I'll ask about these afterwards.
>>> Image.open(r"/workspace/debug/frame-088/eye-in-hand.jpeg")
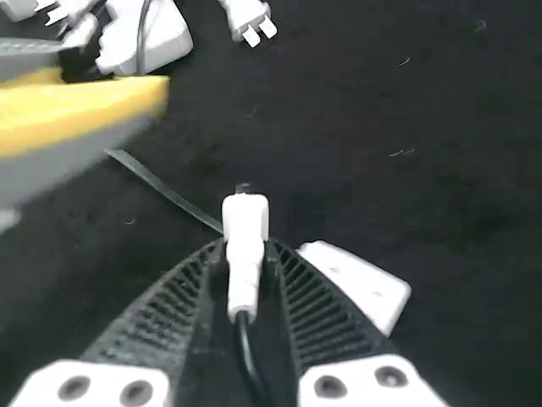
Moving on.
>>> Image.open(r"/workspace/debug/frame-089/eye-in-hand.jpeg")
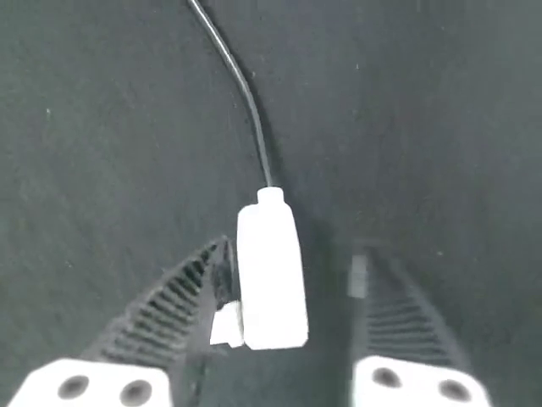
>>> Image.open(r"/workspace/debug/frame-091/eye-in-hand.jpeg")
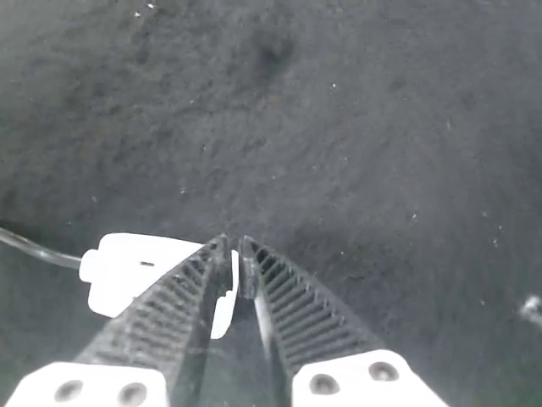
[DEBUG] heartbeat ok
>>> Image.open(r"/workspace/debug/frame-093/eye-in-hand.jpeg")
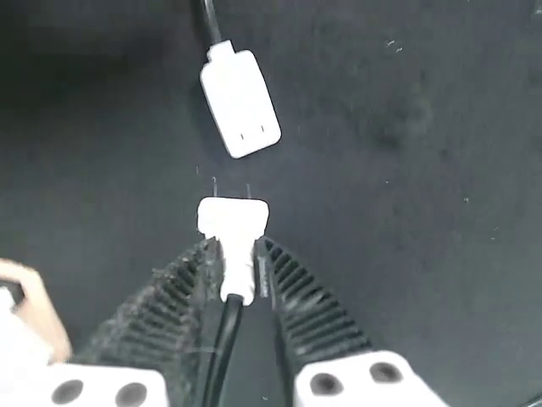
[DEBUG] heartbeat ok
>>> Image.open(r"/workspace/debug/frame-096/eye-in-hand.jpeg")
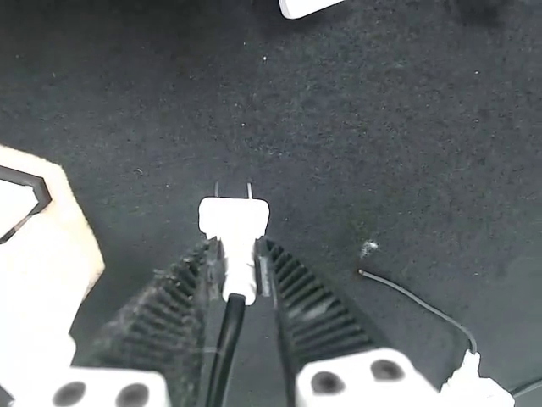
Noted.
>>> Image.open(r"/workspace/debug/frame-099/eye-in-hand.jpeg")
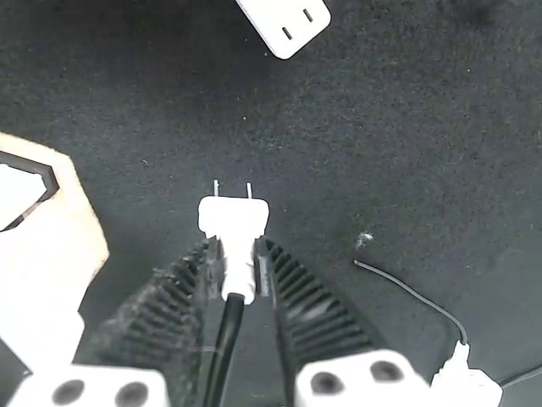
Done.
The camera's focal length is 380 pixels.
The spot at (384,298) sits 27.7 cm from the camera.
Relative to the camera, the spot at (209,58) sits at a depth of 19.1 cm.
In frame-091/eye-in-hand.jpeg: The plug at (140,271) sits 13.4 cm from the camera.
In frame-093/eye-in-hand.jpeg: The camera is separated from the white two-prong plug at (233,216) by 13.1 cm.
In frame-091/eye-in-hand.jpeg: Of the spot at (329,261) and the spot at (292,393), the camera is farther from the spot at (329,261).
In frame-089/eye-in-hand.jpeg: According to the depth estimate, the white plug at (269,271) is 12.1 cm from the camera.
